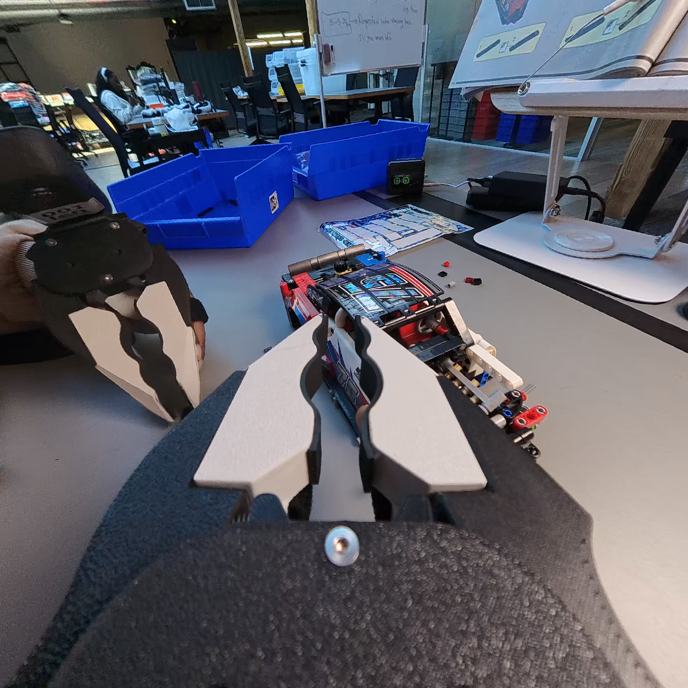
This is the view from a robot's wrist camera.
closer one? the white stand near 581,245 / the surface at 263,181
the white stand near 581,245
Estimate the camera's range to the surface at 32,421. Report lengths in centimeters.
about 24.4 cm
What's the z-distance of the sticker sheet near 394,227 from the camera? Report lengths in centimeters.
about 46.1 cm
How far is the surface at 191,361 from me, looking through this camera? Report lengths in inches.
about 8.8 in
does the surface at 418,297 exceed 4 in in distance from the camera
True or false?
true
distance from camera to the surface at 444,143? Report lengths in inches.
about 176.3 in
